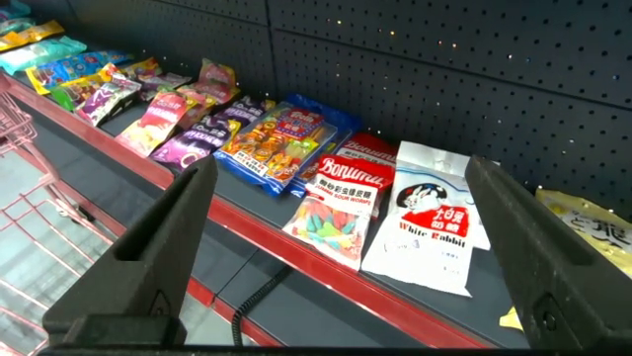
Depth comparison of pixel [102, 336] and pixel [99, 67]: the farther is pixel [99, 67].
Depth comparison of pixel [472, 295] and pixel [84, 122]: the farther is pixel [84, 122].
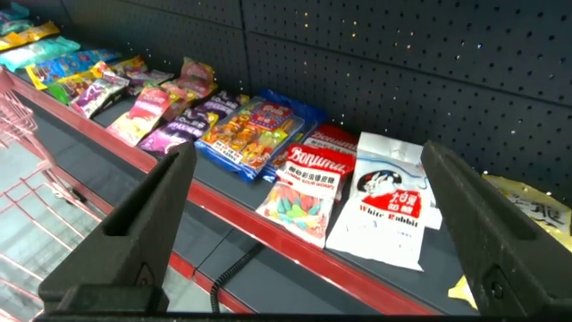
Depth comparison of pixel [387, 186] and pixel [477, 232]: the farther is pixel [387, 186].
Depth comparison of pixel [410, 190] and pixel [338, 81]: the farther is pixel [338, 81].
